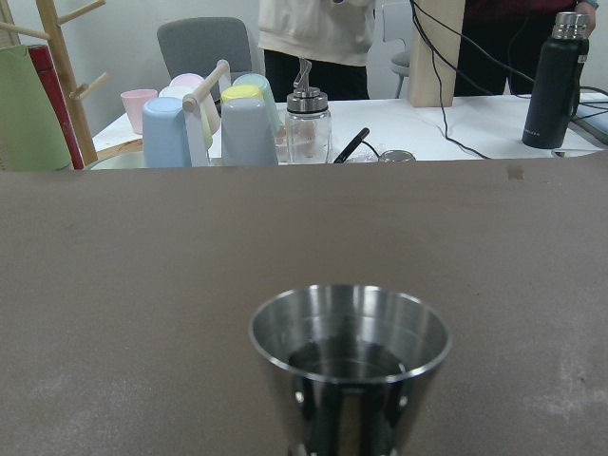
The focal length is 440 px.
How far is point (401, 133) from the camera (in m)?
0.92
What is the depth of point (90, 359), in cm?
26.3
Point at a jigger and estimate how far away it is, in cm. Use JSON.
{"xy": [353, 353], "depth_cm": 22.5}
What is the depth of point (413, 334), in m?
0.22
